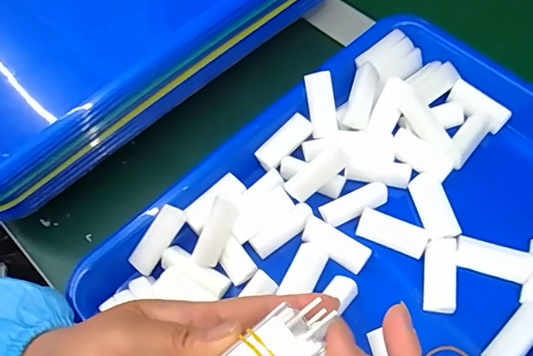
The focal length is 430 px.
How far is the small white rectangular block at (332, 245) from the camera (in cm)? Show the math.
Endpoints: (305, 225), (365, 263)
Physical span ≈ 4.7 cm
Span in pixels = √((365 - 305)² + (263 - 225)²) = 71 px
Distance = focal length × physical span / span in pixels = 430 × 4.7 / 71 = 28.5 cm
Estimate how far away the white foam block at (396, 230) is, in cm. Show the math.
Endpoints: (358, 221), (426, 246)
Physical span ≈ 4.8 cm
Span in pixels = √((426 - 358)² + (246 - 221)²) = 72 px
Distance = focal length × physical span / span in pixels = 430 × 4.8 / 72 = 28.7 cm
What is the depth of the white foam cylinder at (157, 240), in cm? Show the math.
Endpoints: (178, 208), (136, 270)
Physical span ≈ 4.9 cm
Span in pixels = √((178 - 136)² + (270 - 208)²) = 75 px
Distance = focal length × physical span / span in pixels = 430 × 4.9 / 75 = 28.1 cm
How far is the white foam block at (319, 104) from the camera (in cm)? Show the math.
Endpoints: (317, 72), (326, 137)
Physical span ≈ 4.7 cm
Span in pixels = √((326 - 317)² + (137 - 72)²) = 66 px
Distance = focal length × physical span / span in pixels = 430 × 4.7 / 66 = 30.6 cm
